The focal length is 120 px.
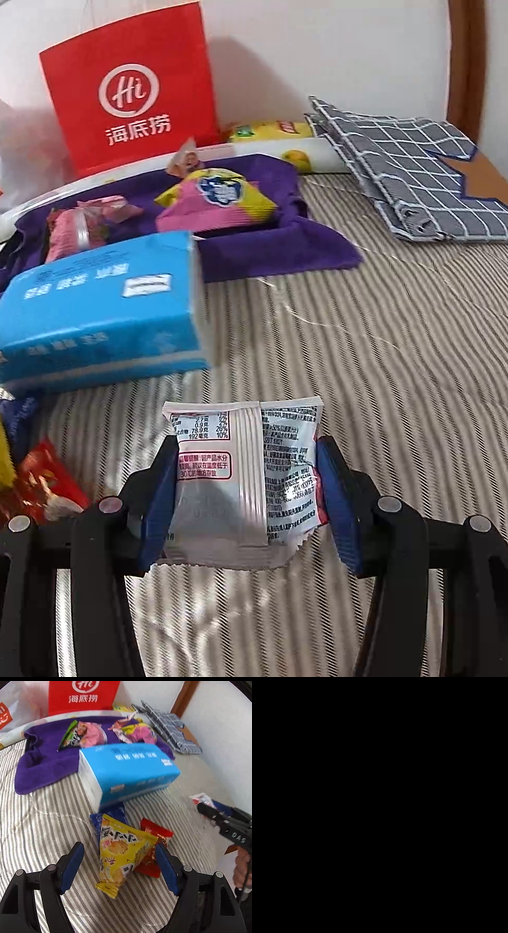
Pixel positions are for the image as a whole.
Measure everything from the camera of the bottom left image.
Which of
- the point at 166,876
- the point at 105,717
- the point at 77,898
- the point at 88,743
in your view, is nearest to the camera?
the point at 166,876

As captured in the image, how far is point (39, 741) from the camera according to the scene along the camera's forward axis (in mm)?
206

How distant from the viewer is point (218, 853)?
8.12 inches

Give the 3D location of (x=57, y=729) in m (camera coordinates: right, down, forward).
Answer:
(-0.185, -0.219, 0.243)

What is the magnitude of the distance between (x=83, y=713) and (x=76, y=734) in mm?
158

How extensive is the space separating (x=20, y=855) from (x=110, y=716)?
42.5 centimetres

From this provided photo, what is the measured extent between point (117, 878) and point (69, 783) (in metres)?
0.16

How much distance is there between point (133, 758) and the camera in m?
0.16

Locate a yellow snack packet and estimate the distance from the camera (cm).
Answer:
[121,851], 11.5 cm

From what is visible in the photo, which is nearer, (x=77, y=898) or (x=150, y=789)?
(x=77, y=898)

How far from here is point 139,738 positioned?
0.751ft

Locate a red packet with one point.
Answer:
[150,869]

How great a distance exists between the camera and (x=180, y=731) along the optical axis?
44.7 cm

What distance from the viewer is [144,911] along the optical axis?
0.12 m

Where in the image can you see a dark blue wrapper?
[111, 814]

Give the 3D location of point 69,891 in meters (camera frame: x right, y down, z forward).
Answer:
(-0.067, 0.103, 0.106)

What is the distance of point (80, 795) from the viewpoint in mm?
177

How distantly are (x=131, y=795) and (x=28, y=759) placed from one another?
19.0cm

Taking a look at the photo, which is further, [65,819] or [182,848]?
[182,848]

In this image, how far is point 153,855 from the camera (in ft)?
0.47
